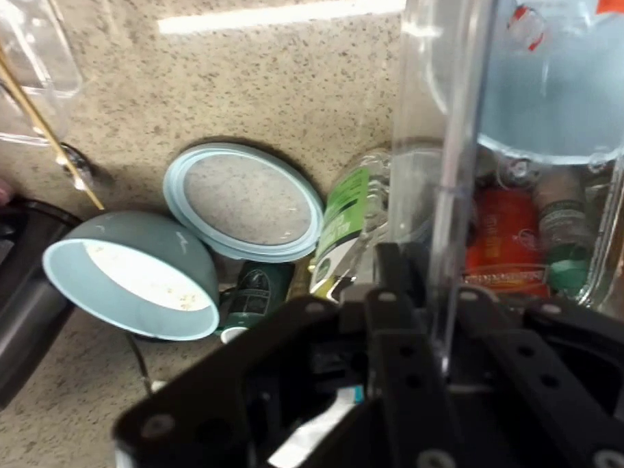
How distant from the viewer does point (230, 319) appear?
0.622m

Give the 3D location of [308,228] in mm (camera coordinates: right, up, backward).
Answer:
(-4, 7, -587)

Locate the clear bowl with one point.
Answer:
[459,155]

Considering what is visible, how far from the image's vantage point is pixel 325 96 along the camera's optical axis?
448 mm

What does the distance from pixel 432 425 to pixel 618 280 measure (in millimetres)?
374

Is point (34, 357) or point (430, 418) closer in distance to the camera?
point (430, 418)

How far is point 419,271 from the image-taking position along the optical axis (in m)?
0.139

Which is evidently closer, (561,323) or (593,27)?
(561,323)

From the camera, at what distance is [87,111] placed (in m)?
0.525

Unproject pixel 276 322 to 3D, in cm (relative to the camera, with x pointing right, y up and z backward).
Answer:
(-0.8, -2.0, -11.6)

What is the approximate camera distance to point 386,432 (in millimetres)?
77

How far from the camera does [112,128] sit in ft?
1.763

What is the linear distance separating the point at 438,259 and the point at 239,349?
55mm

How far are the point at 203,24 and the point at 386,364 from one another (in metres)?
0.394

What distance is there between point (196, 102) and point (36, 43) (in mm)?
156

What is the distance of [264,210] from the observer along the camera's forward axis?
58.5 centimetres

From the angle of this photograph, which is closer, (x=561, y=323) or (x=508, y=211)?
(x=561, y=323)

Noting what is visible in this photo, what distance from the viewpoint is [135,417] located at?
0.088m
